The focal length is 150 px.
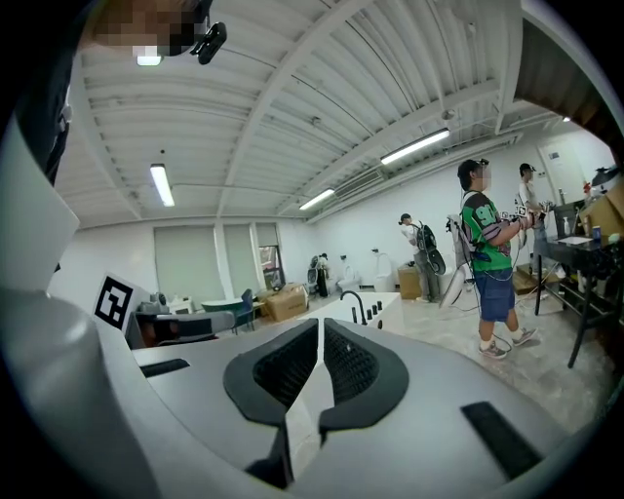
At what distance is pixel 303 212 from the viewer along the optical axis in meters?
4.982

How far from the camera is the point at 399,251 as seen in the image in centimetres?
342.6

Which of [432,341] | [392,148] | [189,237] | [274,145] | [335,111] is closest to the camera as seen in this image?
[432,341]

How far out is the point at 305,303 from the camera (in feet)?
10.515

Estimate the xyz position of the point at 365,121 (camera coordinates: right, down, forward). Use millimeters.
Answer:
(650, -1789, 1649)

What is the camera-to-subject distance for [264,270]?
14.145ft

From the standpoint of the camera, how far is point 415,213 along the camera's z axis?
3052 millimetres

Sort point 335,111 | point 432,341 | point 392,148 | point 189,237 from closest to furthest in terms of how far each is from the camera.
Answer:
point 432,341, point 335,111, point 392,148, point 189,237

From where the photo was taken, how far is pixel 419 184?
2.888 m

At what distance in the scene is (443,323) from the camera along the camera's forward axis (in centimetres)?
145.9

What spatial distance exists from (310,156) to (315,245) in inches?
132.57

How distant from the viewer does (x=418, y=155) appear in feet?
8.353

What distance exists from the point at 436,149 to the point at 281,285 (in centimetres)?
481.7

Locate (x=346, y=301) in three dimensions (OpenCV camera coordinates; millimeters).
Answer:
(382, 740, 1948)

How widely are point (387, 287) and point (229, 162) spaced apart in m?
3.912

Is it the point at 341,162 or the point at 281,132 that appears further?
the point at 341,162

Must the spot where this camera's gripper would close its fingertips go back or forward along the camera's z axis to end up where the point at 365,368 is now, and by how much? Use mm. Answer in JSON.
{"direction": "back", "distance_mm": 39}

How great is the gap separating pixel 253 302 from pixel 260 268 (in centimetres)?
123.3

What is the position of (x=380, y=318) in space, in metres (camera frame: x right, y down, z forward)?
(0.558, 0.635, 1.204)

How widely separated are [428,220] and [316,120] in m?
3.006

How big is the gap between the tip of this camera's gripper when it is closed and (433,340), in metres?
1.972

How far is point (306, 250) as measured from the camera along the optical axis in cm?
506.8

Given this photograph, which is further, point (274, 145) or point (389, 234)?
point (389, 234)

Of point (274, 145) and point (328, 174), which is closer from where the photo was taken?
point (274, 145)

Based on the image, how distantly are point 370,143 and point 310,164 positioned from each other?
1.117 m

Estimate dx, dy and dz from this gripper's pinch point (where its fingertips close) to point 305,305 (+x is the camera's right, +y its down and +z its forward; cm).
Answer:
(-29.3, 125.0, 309.5)

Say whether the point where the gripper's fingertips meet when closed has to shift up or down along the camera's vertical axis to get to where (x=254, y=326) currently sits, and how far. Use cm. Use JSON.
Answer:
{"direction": "down", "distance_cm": 157.9}
